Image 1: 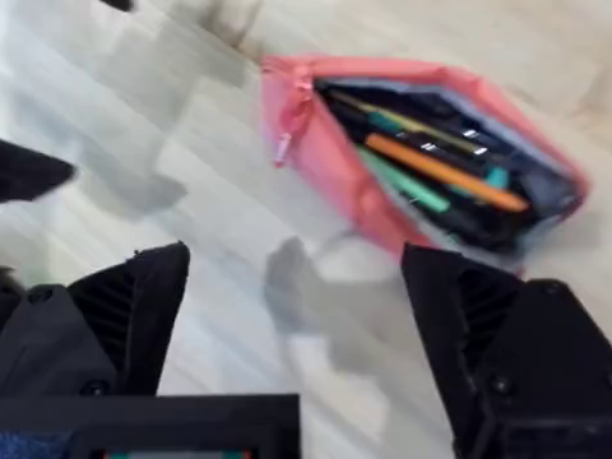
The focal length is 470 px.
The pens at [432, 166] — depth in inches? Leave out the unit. 12.9
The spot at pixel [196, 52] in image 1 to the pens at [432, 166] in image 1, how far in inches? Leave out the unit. 8.6
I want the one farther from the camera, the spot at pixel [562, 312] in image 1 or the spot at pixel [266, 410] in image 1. spot at pixel [562, 312] in image 1
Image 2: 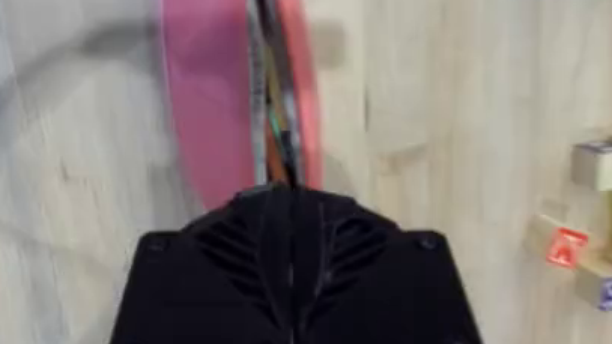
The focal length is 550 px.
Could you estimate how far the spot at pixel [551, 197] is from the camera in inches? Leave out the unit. 17.9
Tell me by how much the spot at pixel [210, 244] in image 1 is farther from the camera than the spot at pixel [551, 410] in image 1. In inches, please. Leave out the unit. 11.4
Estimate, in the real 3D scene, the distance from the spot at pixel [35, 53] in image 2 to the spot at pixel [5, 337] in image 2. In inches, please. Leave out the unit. 7.9
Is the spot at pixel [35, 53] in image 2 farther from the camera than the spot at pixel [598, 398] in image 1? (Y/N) Y.
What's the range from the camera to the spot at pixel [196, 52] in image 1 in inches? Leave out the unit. 15.4
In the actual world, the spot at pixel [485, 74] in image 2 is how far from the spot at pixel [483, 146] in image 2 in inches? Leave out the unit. 2.2
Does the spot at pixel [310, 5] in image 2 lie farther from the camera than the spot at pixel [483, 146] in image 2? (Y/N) N.
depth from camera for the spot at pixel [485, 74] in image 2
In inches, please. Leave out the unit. 16.2
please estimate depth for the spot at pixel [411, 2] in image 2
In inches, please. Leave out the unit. 15.1
